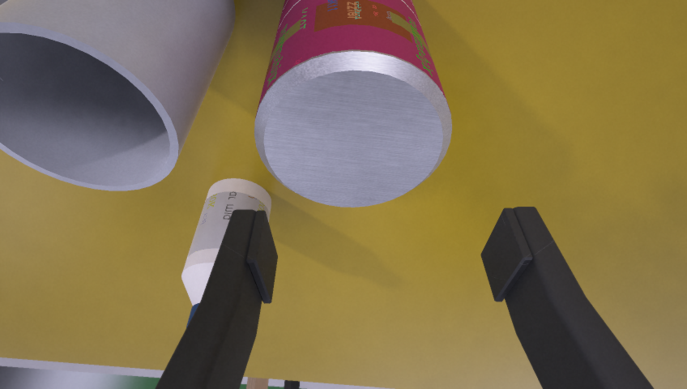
Along the tool axis, the mug sits beyond the tool tip by 8.4 cm.
The left/right gap between the gripper fingers and the can measures 0.8 cm left.
The side-to-side move that centers the gripper on the mug is 12.8 cm left.
The spot at pixel (276, 114) is located 5.4 cm from the end effector's fingertips.
Aligning the TCP with the spot at pixel (464, 94) requires a shift to the right.
The arm's lateral step to align the jaws with the spot at pixel (441, 177) is 7.3 cm right.
